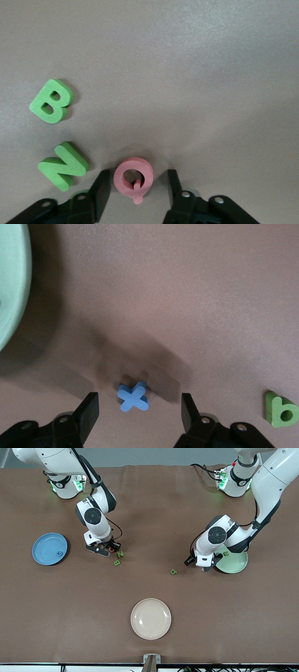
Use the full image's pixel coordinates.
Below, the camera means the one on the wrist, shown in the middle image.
[request] How close are the fingertips to the green a-like letter located at (281, 410), distance-wise?
[reply] 12.3 cm.
